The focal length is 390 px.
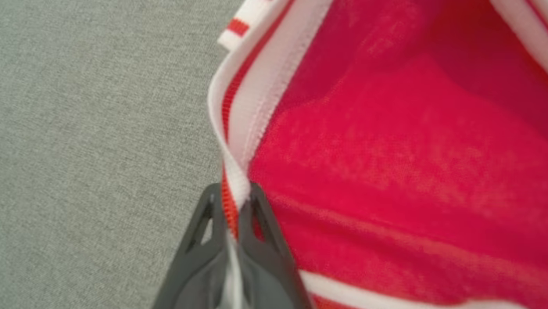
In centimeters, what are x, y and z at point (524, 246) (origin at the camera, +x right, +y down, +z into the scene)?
(7.0, 2.6, 11.7)

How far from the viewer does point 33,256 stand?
16.8cm

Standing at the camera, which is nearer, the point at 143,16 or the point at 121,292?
the point at 121,292

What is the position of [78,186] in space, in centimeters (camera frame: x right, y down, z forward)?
(-9.3, 1.5, 17.3)

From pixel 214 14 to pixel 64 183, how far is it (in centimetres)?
11.2

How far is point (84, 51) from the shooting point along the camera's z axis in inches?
8.25

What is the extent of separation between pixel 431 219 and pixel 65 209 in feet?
0.505

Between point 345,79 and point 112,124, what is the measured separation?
0.361ft

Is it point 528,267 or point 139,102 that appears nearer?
point 528,267

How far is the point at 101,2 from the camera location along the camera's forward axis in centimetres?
22.4

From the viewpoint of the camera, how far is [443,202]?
0.416 feet

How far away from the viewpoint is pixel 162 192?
158mm

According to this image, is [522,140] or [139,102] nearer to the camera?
[522,140]

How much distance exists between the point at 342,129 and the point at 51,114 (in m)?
0.156

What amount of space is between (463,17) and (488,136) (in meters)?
0.045

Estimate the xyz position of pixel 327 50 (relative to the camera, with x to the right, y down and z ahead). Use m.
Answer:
(0.019, -0.039, 0.149)

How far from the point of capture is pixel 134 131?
0.573 feet

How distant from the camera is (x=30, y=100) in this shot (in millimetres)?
208

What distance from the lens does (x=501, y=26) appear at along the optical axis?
14.3cm

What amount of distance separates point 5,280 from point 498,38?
0.233 meters

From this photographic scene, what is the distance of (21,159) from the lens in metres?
0.193
